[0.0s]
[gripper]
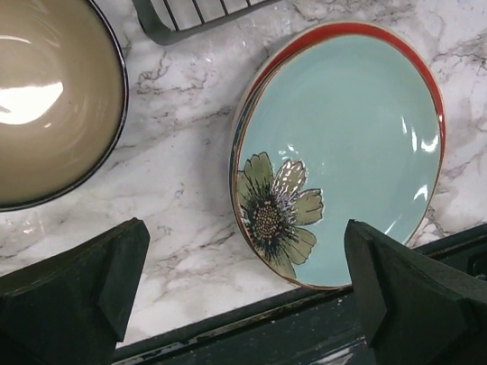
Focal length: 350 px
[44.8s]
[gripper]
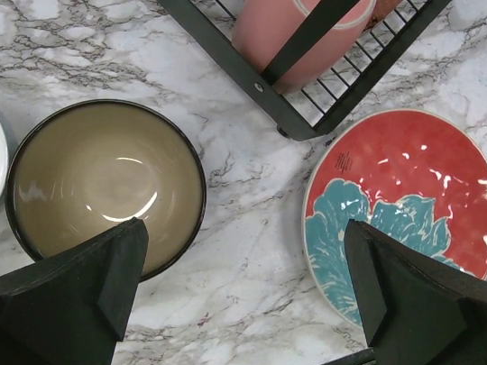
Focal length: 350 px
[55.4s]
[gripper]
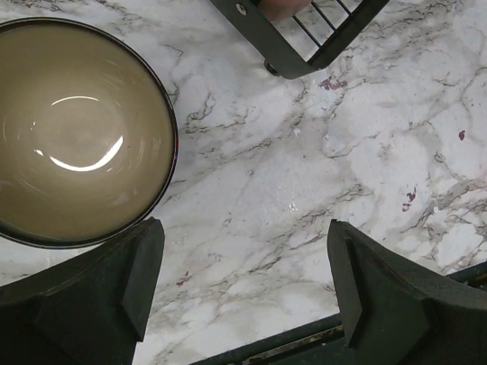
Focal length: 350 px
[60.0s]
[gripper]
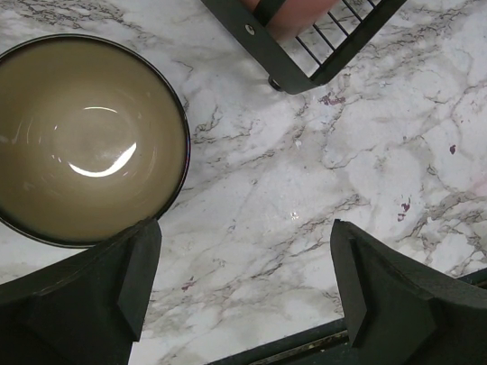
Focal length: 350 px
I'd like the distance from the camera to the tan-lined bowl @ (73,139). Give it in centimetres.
25.8cm.

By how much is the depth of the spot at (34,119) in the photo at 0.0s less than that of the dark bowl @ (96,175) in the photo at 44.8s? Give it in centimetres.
5.9cm.

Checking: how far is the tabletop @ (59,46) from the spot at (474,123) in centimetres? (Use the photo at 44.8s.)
41.0cm.

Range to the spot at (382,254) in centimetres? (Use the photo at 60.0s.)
9.9cm.

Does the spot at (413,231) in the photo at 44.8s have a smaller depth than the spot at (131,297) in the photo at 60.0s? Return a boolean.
False

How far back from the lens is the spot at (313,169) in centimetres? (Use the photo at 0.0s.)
27.8cm.

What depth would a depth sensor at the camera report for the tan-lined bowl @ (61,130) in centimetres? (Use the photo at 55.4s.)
24.4cm.

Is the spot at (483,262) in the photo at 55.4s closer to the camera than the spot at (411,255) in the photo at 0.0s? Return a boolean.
False

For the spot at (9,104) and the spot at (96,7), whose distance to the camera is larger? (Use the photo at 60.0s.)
The spot at (96,7).

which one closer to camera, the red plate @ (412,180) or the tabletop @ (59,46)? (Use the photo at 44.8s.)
The tabletop.

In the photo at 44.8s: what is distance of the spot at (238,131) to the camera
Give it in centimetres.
31.9cm.

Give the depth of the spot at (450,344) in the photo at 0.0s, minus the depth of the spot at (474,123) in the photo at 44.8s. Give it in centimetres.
-30.2cm.

